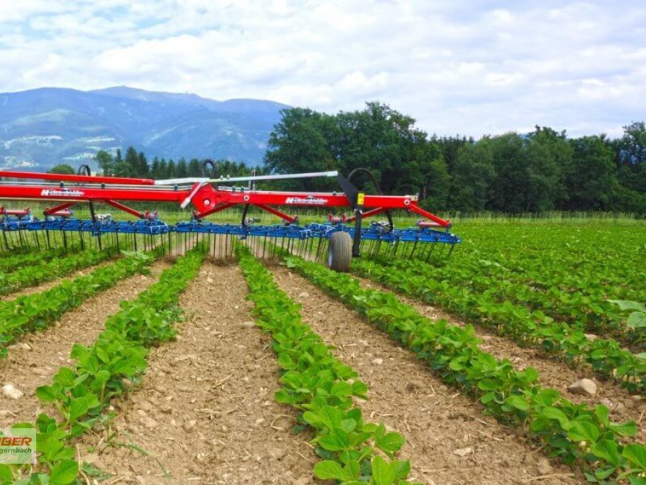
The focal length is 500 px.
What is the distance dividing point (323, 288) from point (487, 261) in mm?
3779

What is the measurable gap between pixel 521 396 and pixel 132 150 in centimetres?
7241

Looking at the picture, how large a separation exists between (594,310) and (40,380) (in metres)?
5.09

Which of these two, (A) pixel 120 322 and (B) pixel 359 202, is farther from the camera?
(B) pixel 359 202

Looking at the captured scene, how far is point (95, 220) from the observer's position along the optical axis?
9818 mm

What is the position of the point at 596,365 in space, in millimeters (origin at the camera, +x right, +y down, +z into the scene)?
(2140, 960, 3953)

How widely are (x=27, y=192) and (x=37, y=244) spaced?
1.89 meters

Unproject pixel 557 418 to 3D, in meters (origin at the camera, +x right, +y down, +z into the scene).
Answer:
(1.22, 0.92, 2.64)

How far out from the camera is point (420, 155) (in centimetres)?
5994

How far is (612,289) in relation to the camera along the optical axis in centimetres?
655

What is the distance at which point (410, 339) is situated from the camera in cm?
459

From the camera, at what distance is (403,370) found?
13.5 ft

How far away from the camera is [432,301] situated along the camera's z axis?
644 cm

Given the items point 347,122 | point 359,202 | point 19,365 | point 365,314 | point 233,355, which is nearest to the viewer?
point 19,365

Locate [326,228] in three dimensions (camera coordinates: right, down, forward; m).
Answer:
(0.07, -0.28, 9.70)

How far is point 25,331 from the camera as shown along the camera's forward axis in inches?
173

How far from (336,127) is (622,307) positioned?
57.2 metres

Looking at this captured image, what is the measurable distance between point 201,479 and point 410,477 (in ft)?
3.55

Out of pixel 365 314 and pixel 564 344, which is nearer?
pixel 564 344

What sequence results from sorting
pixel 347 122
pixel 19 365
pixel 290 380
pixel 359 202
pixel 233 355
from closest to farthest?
pixel 290 380, pixel 19 365, pixel 233 355, pixel 359 202, pixel 347 122

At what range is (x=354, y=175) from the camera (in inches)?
364

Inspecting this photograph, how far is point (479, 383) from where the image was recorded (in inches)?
127

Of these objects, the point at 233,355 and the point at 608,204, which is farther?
the point at 608,204
